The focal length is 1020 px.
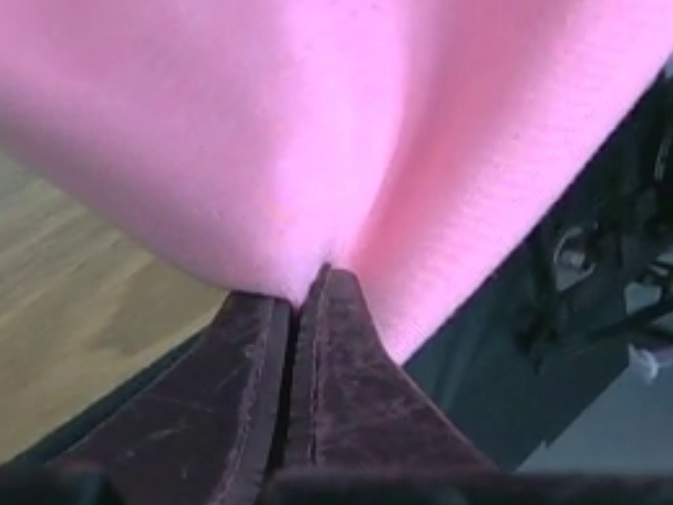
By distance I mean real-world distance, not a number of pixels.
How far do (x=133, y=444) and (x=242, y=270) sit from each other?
52mm

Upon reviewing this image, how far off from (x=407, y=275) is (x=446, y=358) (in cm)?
22.7

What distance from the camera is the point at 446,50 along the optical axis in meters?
0.15

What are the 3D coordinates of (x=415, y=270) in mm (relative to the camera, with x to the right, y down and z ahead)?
(11, 2, 145)

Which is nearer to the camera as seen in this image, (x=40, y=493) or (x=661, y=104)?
(x=40, y=493)

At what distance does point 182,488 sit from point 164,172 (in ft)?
0.24

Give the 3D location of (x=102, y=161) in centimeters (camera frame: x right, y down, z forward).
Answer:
(-3.4, -1.3, 14.8)

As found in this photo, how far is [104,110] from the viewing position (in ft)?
0.49

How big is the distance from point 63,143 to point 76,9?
25 millimetres

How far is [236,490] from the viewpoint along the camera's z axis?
2.84 inches

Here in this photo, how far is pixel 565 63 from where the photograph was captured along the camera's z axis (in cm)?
14.7

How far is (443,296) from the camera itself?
150mm

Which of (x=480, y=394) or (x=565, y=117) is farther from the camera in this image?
(x=480, y=394)

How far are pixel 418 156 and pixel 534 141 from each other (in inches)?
0.70

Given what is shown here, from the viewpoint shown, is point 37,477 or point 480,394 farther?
point 480,394

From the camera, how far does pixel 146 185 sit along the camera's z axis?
0.14 metres

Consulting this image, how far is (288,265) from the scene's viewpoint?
0.435 ft

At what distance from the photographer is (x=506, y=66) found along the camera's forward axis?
0.481ft

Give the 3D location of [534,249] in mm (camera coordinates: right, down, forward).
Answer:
(75, -1, 384)

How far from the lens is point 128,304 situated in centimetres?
26.9

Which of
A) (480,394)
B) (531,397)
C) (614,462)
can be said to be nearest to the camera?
(480,394)

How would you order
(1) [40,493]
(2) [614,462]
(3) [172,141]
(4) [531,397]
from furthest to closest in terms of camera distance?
(2) [614,462], (4) [531,397], (3) [172,141], (1) [40,493]

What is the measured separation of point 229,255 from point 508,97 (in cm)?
4.7
